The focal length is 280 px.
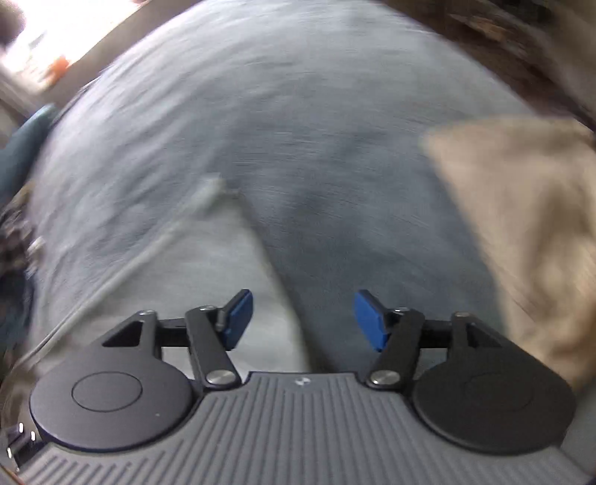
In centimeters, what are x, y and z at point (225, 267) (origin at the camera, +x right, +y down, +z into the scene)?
(-6.2, 2.3, 21.4)

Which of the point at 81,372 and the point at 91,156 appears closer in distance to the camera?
the point at 81,372

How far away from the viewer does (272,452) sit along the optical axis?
0.125 ft

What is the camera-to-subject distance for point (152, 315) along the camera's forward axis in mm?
84

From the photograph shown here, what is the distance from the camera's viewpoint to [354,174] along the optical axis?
0.736 ft

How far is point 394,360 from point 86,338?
0.950 feet

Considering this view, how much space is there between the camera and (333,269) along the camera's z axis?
19.9cm

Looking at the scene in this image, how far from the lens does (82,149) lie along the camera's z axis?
419 millimetres

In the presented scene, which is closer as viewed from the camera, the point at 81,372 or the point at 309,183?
the point at 81,372

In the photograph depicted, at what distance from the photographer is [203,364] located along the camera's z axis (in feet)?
0.203

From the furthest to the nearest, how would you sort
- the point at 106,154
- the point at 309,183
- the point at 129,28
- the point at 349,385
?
1. the point at 129,28
2. the point at 106,154
3. the point at 309,183
4. the point at 349,385

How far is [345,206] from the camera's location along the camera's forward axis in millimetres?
215

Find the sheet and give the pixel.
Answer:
(335, 131)

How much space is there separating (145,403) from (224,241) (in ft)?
0.612

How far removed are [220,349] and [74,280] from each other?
12.00 inches

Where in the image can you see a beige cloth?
[522,231]

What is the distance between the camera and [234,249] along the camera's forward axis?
0.725 ft

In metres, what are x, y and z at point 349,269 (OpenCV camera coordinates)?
(0.033, 0.022, 0.195)

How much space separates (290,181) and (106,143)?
1.207 ft
